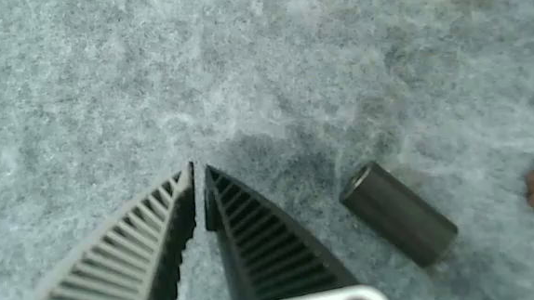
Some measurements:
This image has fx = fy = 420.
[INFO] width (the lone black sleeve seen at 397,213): 0.016 m
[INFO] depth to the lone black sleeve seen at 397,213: 0.125 m
